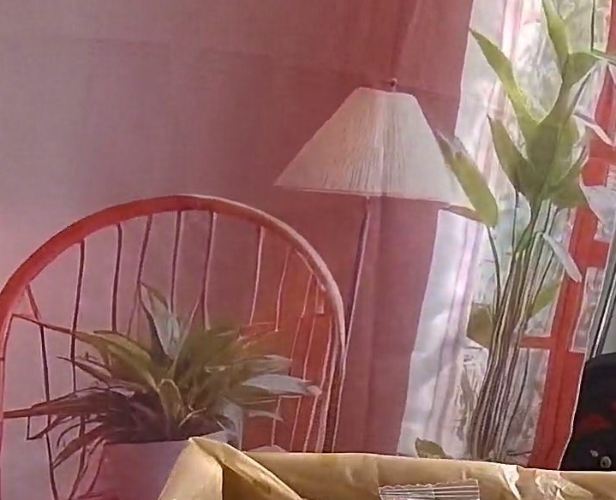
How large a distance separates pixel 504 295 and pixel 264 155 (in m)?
0.427

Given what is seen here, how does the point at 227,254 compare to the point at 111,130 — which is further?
the point at 227,254

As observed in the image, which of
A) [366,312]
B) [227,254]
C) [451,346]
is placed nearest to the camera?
[227,254]

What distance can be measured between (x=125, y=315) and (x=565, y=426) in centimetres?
79.1

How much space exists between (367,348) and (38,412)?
1.285 feet

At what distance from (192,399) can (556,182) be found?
0.584m

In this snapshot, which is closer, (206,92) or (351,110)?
(206,92)

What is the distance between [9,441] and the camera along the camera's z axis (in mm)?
565

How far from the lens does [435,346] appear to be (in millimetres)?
830

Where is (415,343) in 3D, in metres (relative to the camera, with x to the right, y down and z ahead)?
(0.137, 0.120, 0.810)

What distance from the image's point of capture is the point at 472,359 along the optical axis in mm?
875

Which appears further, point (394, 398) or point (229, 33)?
point (394, 398)

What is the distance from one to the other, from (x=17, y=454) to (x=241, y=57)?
0.439m

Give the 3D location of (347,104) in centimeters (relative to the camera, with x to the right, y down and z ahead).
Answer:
(3.8, -15.6, 67.6)

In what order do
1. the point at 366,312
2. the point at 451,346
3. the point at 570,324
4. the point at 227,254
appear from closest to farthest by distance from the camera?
the point at 227,254 < the point at 366,312 < the point at 451,346 < the point at 570,324

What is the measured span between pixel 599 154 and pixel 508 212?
20.9 centimetres

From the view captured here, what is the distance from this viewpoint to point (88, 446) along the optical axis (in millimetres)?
608

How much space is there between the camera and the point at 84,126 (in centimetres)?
54.7

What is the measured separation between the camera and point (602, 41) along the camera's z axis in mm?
859

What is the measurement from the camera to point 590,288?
97.6 cm

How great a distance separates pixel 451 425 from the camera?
0.887 metres

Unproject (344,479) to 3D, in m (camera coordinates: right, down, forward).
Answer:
(0.018, 0.121, 0.324)

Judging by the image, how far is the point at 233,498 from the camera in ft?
1.051
